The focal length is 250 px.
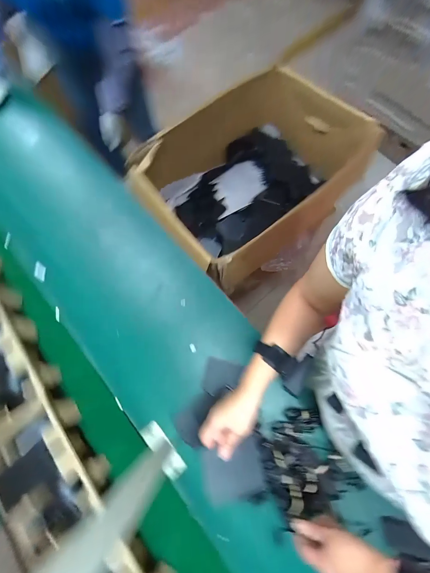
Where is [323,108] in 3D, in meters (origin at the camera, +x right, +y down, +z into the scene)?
(0.478, -0.780, 1.083)

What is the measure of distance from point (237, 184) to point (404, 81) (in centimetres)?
118.6

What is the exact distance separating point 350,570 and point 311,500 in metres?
0.094

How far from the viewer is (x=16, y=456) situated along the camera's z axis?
1.490ft

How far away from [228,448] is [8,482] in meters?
0.402

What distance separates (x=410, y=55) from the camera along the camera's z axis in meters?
1.247

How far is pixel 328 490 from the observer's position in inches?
17.96

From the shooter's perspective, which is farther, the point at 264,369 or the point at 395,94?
the point at 395,94

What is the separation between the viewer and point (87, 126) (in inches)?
42.97

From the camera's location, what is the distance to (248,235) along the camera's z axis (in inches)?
34.11

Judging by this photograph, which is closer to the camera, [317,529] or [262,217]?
[317,529]

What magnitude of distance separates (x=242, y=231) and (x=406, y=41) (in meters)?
1.352

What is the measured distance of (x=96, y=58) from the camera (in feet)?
2.832

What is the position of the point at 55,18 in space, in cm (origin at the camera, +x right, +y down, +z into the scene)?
(-47.5, -80.0, 73.7)

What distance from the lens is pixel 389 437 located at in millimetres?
222

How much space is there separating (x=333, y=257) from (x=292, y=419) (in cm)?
37.9

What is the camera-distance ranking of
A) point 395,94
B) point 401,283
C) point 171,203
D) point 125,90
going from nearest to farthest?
point 401,283
point 171,203
point 125,90
point 395,94

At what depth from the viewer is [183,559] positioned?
1.705 feet

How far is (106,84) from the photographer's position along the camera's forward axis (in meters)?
1.035

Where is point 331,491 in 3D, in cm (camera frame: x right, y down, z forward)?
(21.4, 37.8, 45.5)

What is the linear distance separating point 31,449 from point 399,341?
0.621 m

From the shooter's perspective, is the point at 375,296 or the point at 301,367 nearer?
the point at 375,296

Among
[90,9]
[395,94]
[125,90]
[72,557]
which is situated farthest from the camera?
[395,94]
